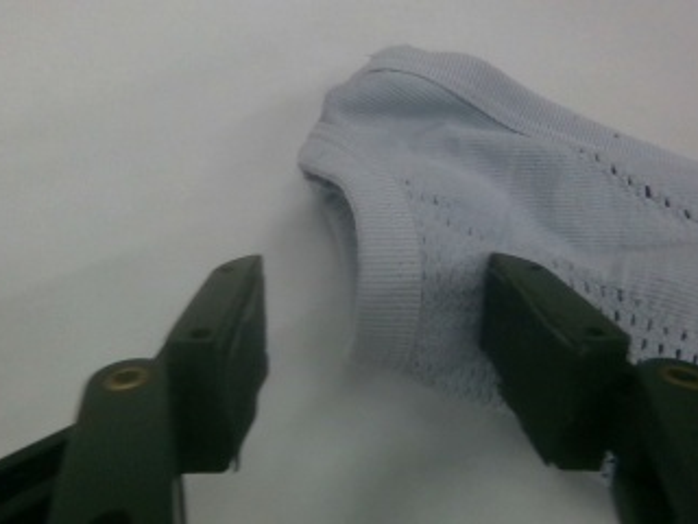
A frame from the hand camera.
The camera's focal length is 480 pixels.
sensor-to-spot at x=374, y=36 distance (inches): 8.1
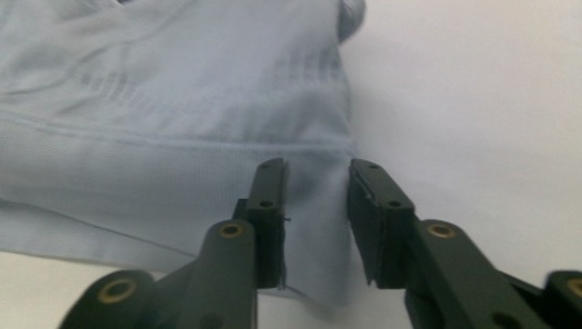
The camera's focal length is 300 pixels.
sensor-to-spot at x=236, y=125 distance (inches): 4.9
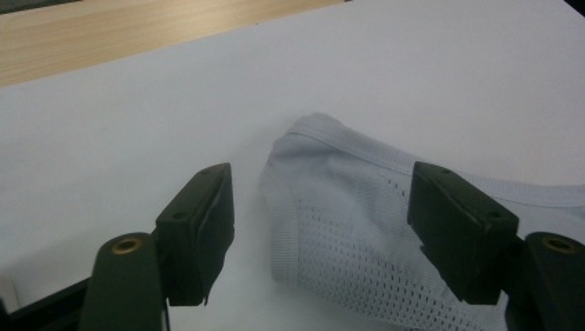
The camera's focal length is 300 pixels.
sensor-to-spot at x=306, y=258 distance (inches): 6.7
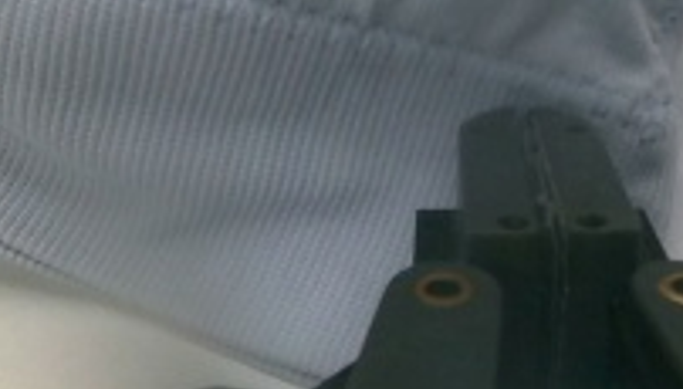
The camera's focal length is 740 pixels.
sensor-to-spot at x=431, y=65 distance (inches): 3.8
